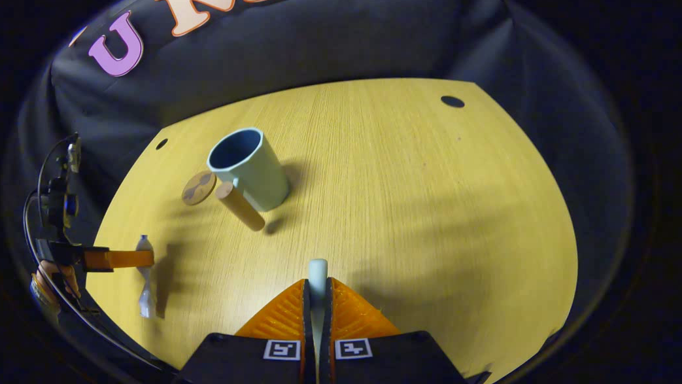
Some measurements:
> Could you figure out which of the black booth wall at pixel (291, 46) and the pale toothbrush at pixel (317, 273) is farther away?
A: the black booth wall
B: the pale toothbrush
A: the black booth wall
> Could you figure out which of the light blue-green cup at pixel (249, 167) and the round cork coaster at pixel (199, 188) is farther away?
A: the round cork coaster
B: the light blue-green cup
A: the round cork coaster
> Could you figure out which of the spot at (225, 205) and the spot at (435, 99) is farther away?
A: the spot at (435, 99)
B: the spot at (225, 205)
A: the spot at (435, 99)
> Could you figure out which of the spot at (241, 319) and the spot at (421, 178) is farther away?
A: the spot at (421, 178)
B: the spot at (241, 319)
A: the spot at (421, 178)
